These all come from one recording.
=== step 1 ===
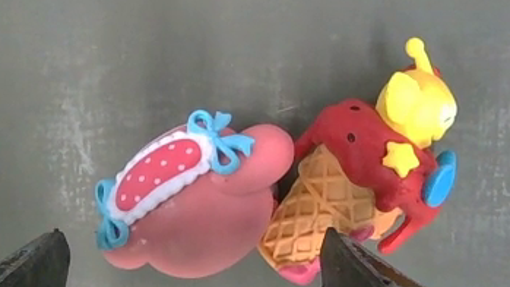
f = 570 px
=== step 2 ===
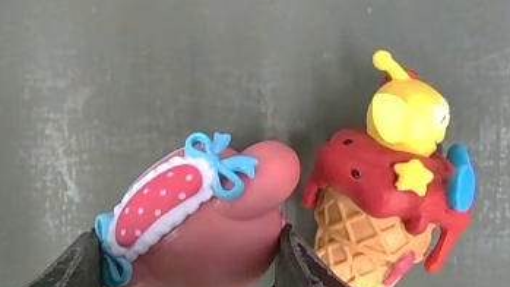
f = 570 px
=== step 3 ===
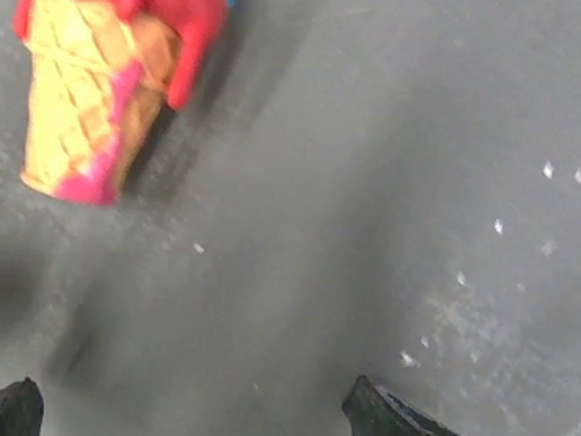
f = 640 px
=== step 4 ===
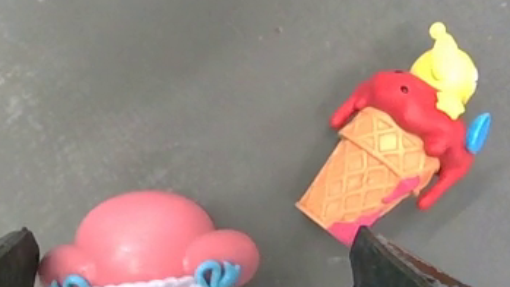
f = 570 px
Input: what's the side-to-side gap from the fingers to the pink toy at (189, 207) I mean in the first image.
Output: Left 0.1 cm
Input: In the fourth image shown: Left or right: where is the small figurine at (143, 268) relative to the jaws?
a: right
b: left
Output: b
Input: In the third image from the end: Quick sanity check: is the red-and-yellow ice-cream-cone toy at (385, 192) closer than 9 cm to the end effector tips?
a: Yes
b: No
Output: a
